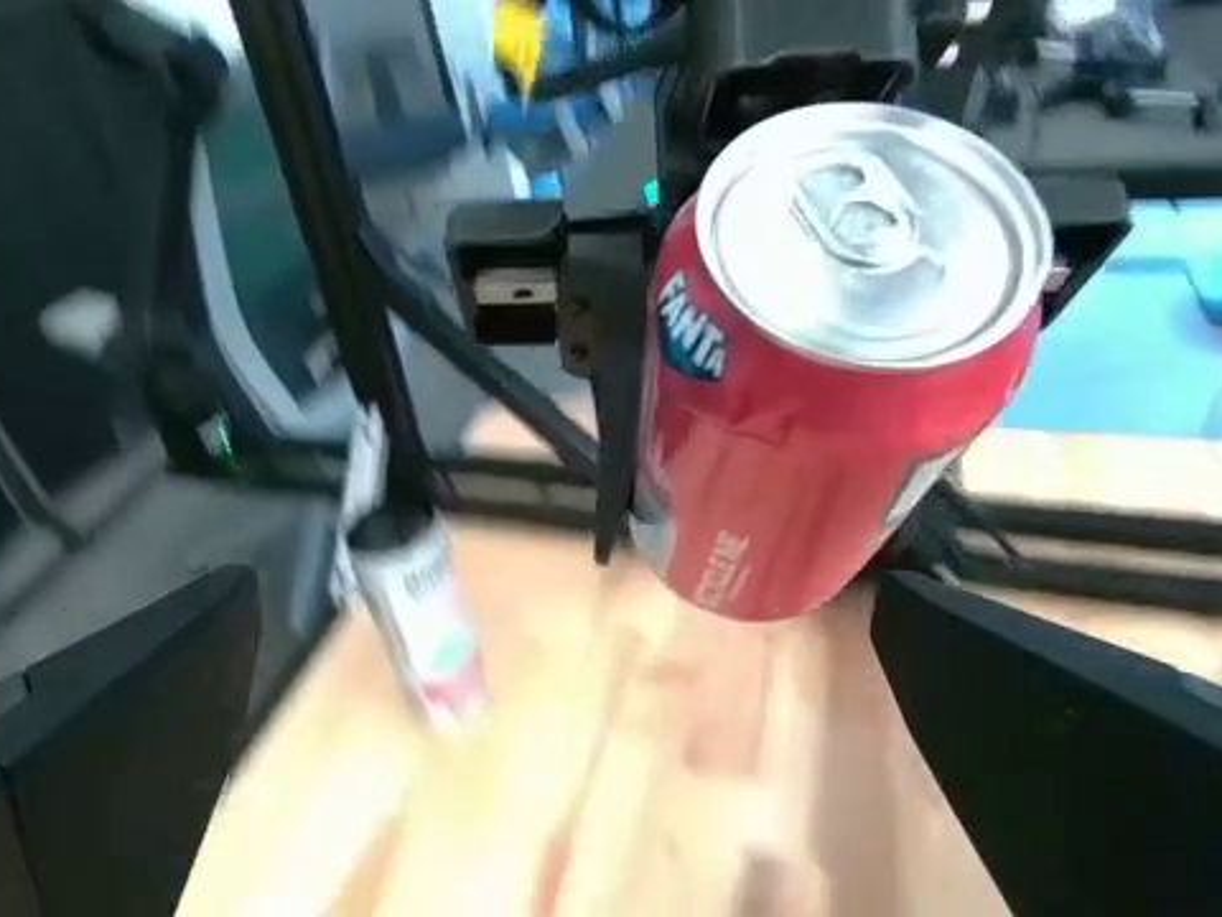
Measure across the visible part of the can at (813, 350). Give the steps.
Actual size ≈ 5.9 cm
Endpoints: (671, 224), (943, 467)
Size in the image = √((943 - 671)² + (467 - 224)²) = 365 px
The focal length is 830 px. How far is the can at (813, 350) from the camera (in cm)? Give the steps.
Distance = focal length · actual size / size in the image = 830 · 5.9 / 365 = 13.4 cm
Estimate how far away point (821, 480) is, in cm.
13.7
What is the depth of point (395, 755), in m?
0.53
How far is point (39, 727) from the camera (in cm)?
6.4
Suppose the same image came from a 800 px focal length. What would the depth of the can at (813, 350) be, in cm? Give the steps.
Distance = focal length · actual size / size in the image = 800 · 5.9 / 365 = 12.9 cm
